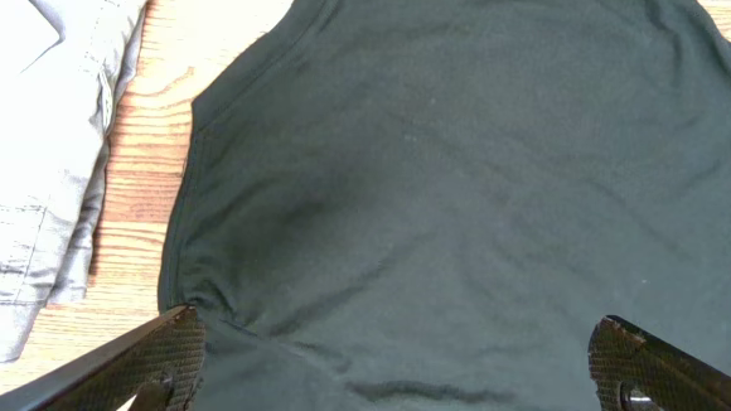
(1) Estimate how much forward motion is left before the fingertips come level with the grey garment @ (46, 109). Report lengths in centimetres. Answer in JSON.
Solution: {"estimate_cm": 16.5}
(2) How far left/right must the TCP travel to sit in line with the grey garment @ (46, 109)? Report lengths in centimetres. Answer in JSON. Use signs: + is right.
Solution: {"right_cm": -21.0}
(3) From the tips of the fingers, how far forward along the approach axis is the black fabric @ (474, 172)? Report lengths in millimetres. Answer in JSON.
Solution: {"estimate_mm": 246}
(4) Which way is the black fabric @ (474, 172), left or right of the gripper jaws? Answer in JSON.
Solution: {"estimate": "right"}
